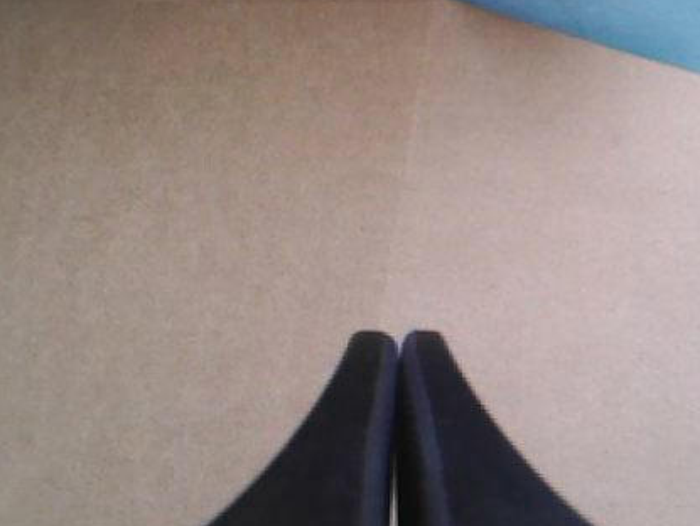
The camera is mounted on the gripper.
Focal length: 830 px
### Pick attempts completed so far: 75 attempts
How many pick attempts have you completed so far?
I have completed 75 pick attempts so far.

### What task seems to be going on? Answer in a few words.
Unclear; no object being handled

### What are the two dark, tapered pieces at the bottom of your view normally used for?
Gripping and holding objects

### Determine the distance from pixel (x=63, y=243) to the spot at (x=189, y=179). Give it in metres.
0.043 m

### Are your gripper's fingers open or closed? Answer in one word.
Closed

